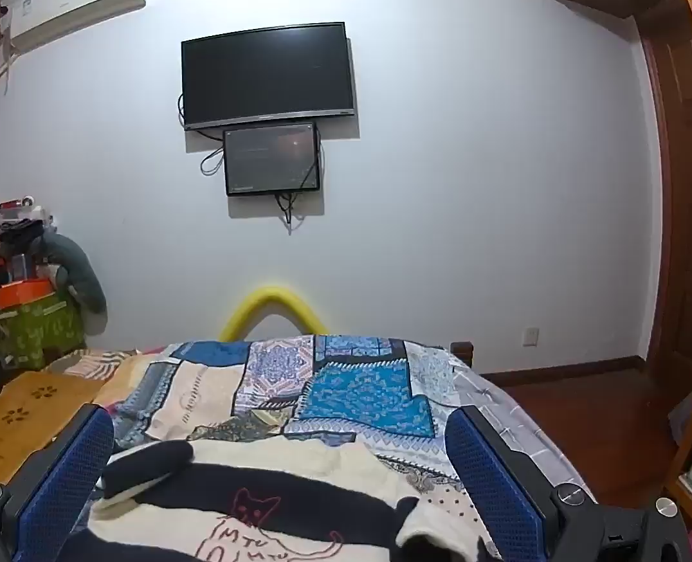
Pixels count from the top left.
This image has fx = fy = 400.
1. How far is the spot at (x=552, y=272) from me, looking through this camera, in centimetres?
Somewhere near 181.8 centimetres.
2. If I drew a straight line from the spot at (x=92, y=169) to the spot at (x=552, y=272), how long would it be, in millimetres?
roughly 2329 millimetres
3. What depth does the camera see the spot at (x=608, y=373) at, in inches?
Approximately 75.0 inches.
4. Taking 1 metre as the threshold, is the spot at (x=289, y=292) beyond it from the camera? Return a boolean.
True
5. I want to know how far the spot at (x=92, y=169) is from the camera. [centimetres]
Roughly 160.8 centimetres from the viewpoint.
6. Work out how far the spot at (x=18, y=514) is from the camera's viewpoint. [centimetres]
Around 5.1 centimetres.
